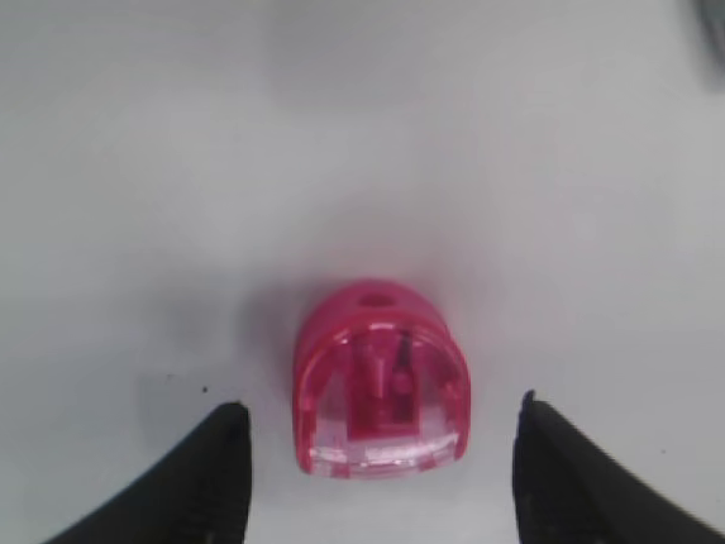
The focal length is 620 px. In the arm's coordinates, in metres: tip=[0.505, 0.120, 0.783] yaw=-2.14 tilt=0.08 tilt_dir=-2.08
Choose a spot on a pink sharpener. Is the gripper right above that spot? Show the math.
Pink sharpener: pixel (380, 380)
Where the gripper would land: (383, 433)
Gap right in the picture ≈ -0.001 m
Gap up in the picture ≈ 0.012 m
Picture right, in the arm's axes = (cos(yaw), sin(yaw)) = (cos(-2.14), sin(-2.14)) = (-0.539, -0.842)
Picture up, in the arm's axes = (-sin(yaw), cos(yaw)) = (0.842, -0.539)
Move = gap right × picture right + gap up × picture up = -0.001 × (-0.539, -0.842) + 0.012 × (0.842, -0.539) = (0.011, -0.006) m
New position = tip + move = (0.505, 0.120) + (0.011, -0.006) = (0.516, 0.114) m
Distance to move = √(0.011² + (-0.006)²) = 0.013 m
Lined up (within 0.02 m)? 0.013 < 0.02, so yes
